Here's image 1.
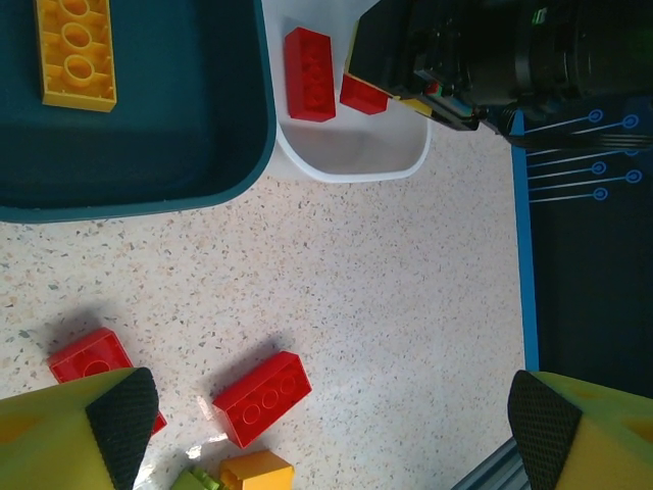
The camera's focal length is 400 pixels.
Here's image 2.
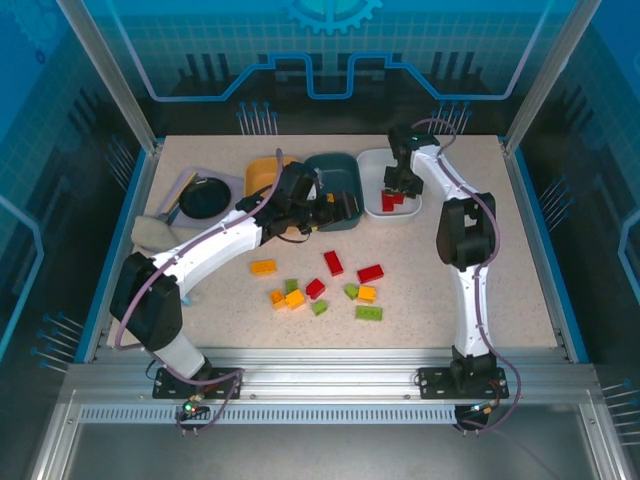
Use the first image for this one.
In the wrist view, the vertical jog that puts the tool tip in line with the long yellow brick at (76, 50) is 2.8 in up.
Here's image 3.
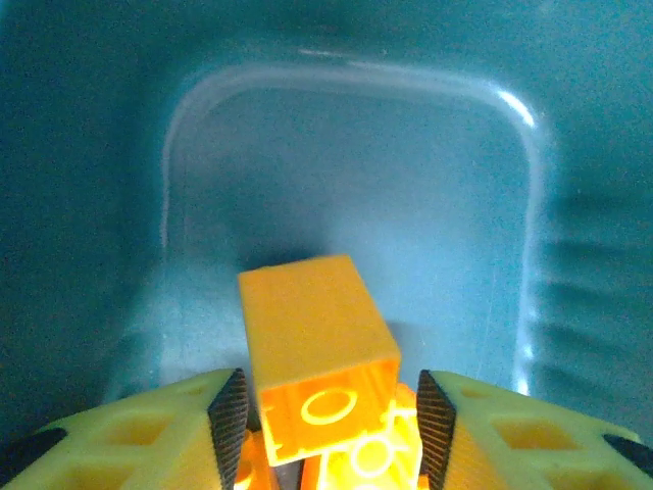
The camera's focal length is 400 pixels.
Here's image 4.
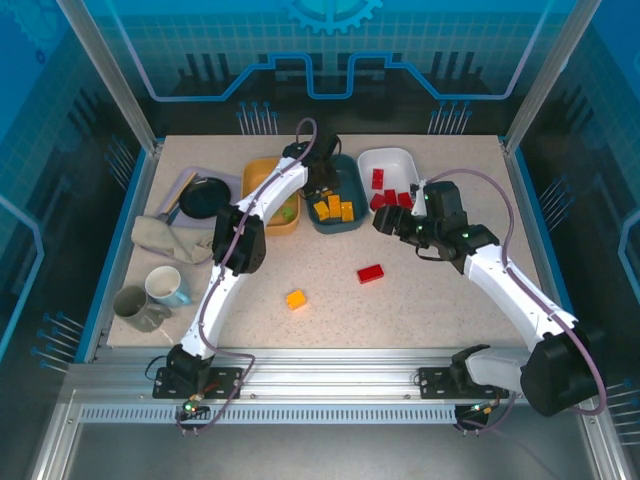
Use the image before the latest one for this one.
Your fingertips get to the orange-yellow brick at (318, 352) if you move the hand 0.1 in to the left, 0.6 in up and 0.1 in back.
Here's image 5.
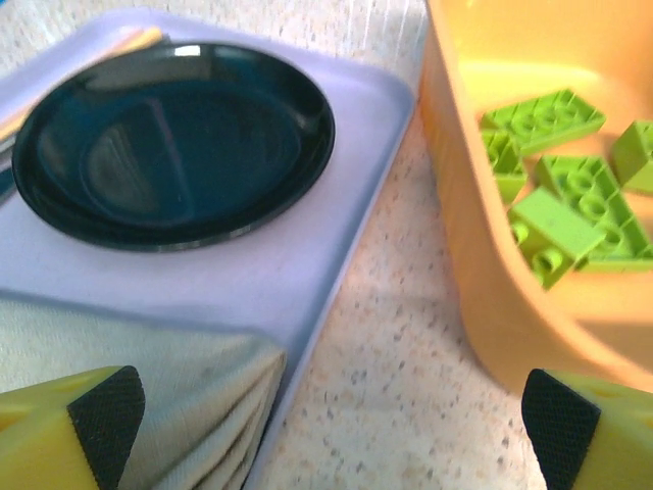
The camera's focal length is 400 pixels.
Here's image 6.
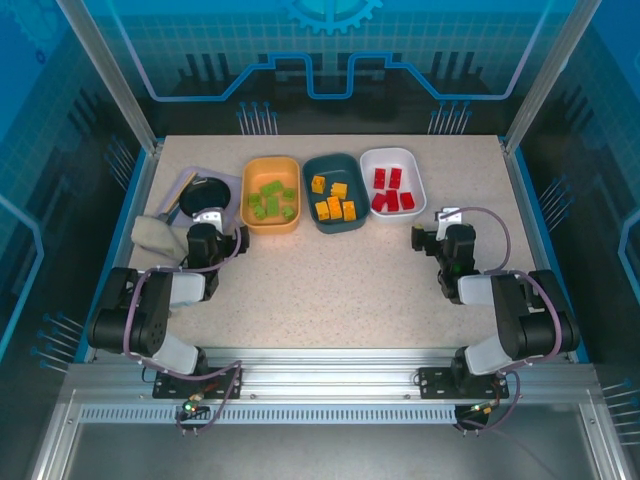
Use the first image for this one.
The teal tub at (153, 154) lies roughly 8.0 in from the fingertips.
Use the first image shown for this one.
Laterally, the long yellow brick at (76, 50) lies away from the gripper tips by 5.1 in to the left.
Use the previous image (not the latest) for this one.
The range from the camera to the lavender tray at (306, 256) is 7.0 in.
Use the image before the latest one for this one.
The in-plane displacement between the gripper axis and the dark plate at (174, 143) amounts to 3.2 in to the left and 1.1 in up.
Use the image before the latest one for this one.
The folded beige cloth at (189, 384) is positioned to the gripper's left.
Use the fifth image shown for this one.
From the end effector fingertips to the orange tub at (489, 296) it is 2.3 in.
